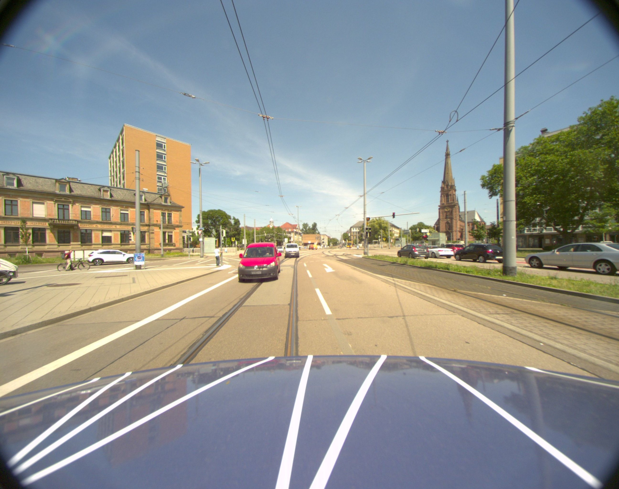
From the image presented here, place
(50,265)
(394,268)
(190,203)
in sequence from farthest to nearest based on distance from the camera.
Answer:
(190,203)
(50,265)
(394,268)

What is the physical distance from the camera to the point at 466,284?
27.8ft

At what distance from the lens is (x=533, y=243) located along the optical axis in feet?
164

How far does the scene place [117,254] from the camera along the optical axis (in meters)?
23.0

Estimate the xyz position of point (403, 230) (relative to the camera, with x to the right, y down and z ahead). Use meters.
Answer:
(30.83, -5.56, 72.22)

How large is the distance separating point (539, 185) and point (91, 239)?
250 ft

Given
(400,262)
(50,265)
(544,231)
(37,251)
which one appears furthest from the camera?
(544,231)

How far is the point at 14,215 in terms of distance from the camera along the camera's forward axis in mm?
33353

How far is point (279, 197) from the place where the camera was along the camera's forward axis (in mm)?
17430

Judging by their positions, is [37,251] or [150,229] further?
[150,229]

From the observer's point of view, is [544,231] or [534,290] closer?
[534,290]

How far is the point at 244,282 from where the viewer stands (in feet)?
34.1

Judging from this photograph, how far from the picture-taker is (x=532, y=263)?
13024 mm

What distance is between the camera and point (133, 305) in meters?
6.79

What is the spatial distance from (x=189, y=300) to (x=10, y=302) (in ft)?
17.0

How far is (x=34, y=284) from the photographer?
32.9ft

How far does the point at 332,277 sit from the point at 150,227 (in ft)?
161

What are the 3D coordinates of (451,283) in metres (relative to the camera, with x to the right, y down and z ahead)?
(5.61, 1.47, 8.66)

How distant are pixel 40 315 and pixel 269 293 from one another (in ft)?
19.0

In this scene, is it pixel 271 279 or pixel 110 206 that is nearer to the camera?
pixel 271 279

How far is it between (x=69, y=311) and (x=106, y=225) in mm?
47664

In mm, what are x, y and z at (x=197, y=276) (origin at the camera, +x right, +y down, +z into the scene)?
(-6335, 1683, 12195)

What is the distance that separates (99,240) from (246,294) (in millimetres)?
48935
